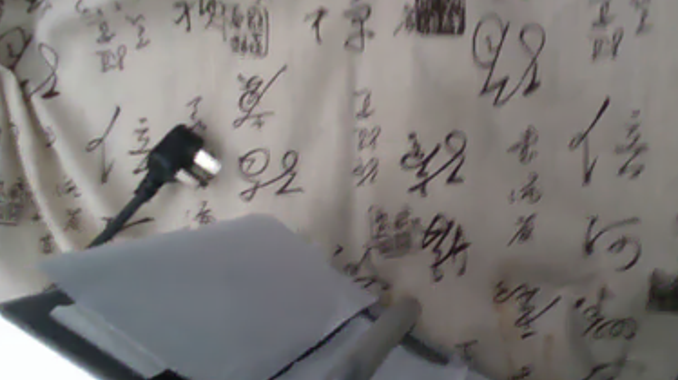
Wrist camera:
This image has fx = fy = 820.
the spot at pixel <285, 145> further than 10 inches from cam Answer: yes
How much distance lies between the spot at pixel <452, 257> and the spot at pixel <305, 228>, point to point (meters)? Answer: 0.090 meters
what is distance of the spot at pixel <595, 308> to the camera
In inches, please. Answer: 18.8 inches
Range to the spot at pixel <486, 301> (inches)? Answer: 19.0 inches
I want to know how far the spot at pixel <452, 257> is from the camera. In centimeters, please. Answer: 48.6 centimeters
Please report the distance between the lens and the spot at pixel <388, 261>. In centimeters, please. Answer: 49.0 centimeters
